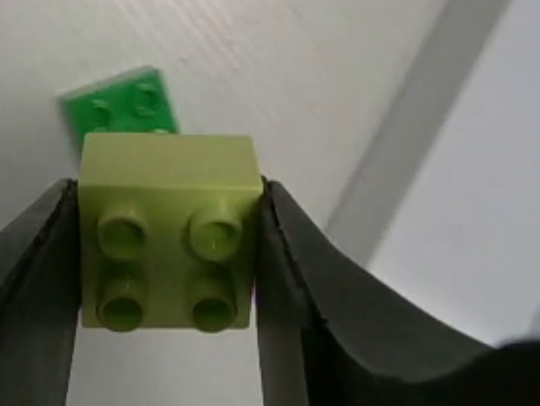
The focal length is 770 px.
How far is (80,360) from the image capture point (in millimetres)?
273

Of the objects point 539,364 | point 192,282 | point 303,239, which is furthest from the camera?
point 192,282

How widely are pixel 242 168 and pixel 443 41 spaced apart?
0.163 meters

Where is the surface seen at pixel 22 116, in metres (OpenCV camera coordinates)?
(-0.082, -0.028, 0.245)

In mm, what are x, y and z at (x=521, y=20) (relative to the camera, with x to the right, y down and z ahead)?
(95, -70, 292)

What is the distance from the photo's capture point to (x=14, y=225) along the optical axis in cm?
11.6

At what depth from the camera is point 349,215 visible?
280 millimetres

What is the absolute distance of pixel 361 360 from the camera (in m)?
0.070

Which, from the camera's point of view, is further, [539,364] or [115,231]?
[115,231]

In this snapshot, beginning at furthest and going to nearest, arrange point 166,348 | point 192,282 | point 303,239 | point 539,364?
1. point 166,348
2. point 192,282
3. point 303,239
4. point 539,364

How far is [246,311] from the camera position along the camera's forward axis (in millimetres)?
140

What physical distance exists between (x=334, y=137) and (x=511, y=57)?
0.252 feet

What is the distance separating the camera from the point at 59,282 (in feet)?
0.384

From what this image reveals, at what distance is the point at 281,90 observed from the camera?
10.68 inches

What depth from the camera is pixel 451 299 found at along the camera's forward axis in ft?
1.028

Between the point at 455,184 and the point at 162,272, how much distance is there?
19.0 cm

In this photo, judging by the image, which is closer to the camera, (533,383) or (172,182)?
(533,383)

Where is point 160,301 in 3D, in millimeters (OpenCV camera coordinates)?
(-20, 17, 137)

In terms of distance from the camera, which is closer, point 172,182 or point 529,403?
point 529,403

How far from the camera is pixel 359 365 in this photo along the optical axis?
6.7 cm

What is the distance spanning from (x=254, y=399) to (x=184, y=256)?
0.580 ft

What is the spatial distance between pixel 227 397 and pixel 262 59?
126mm

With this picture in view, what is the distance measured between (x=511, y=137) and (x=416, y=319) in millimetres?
233
